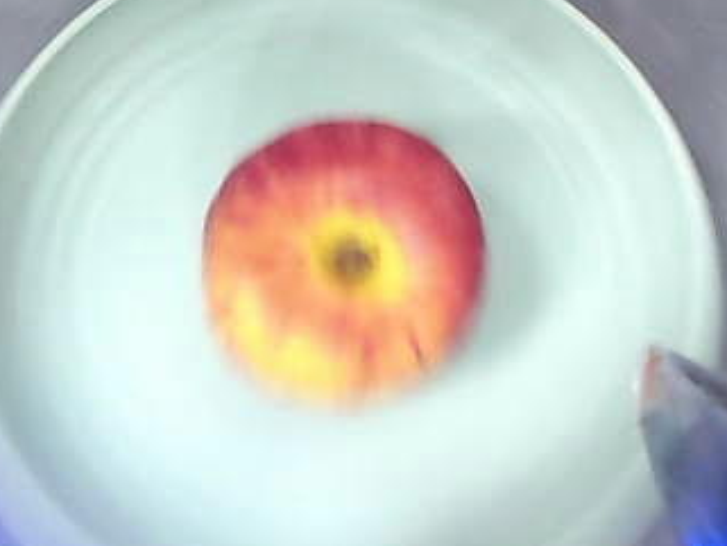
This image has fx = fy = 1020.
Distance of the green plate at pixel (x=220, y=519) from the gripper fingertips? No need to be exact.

The green plate at pixel (x=220, y=519) is located 15 centimetres from the end effector's fingertips.

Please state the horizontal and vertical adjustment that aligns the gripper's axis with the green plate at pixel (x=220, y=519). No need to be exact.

The in-plane displacement from the gripper axis to the green plate at pixel (x=220, y=519) amounts to 2 centimetres left and 11 centimetres down.

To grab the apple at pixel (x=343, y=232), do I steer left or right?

To reach the apple at pixel (x=343, y=232), the hand has to go right.

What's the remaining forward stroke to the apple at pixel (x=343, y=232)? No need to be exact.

Along the gripper's pointing direction, the apple at pixel (x=343, y=232) lies ahead of the fingertips by 9 centimetres.

